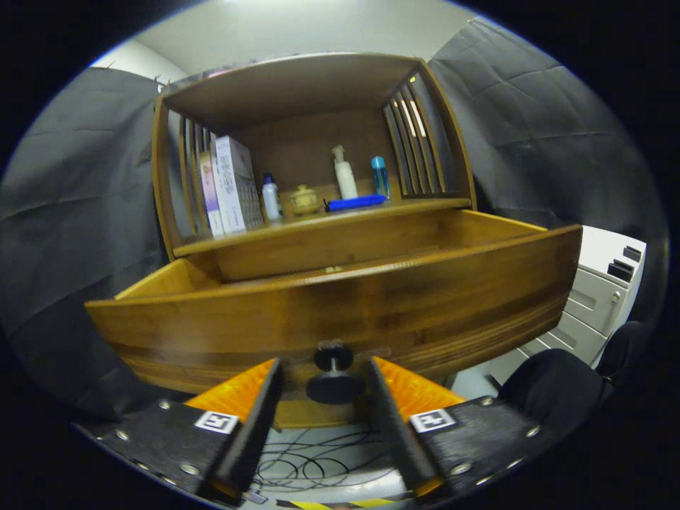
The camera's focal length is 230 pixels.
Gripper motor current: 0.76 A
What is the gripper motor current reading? 0.76 A
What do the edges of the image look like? Dark, with a rounded fisheye border
Estimate how far from the lens point (357, 326) is. Measure in cm. A rough figure will do. 14
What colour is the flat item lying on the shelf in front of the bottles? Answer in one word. Blue
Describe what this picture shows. A two-fingered gripper is in front of the knob of an open wooden drawer, below a shelf holding bottles, boxes and a small pot.
How far into the scene is the wooden drawer at pixel (346, 312), counting from the camera (cm)? A rough figure will do. 14
